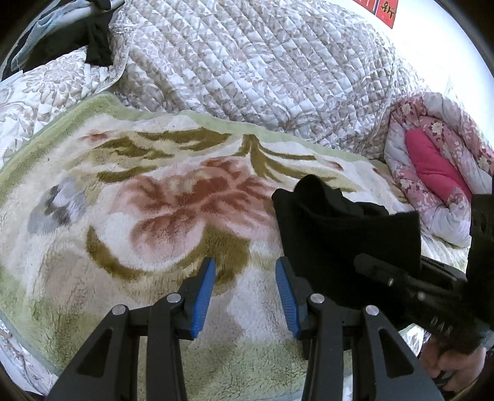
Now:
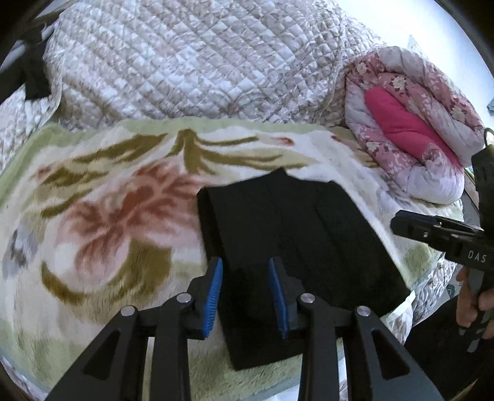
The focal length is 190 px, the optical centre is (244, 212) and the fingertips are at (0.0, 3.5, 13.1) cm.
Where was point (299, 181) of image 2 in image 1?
[351, 203]
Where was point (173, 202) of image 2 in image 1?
[248, 199]
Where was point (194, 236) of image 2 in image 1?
[271, 234]
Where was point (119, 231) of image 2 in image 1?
[191, 214]
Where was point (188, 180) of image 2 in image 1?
[258, 182]
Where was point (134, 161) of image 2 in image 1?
[199, 151]
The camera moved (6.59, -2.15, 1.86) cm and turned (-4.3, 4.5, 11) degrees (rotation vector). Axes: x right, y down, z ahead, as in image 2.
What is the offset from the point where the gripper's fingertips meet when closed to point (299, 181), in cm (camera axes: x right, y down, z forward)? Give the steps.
Match in image 1: (351, 203)
Lens distortion: too large to triangulate
Estimated depth: about 25.1 cm
Right of the camera: about 7.6 cm
Down from the camera: about -4.2 cm
From the fingertips = (right, down, depth) - fingertips = (7.6, -4.2, 25.1) - (0.0, 3.5, 13.1) = (7.6, -7.7, 12.0) cm
If I closed now, would that point be between the fingertips? no
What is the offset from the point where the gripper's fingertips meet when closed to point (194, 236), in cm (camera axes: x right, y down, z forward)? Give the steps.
Match in image 1: (271, 234)
Lens distortion: small
Without the rotation = (271, 234) rotated by (4.3, -4.5, -11) degrees = (258, 216)
Disparity in x = 258 - 194 = 64 px
Pixels from centre = 258 - 244 = 14 px
Depth = (focal length * move right - pixels from centre * move ahead) / disparity = (190 * 6.59 - 14 * 1.86) / 64 = (1252.1 - 26.04) / 64 = 1226.06 / 64 = 19.2 cm
Right of the camera = (x - centre x) * depth / focal length = (194 - 244) * 19.2 / 190 = -5.1 cm
Down from the camera = (y - centre y) * depth / focal length = (236 - 212) * 19.2 / 190 = 2.4 cm
From the fingertips = (right, down, depth) - fingertips = (-5.1, 2.4, 19.2) - (0.0, 3.5, 13.1) = (-5.1, -1.1, 6.1) cm
If I closed now, would that point be between the fingertips? no
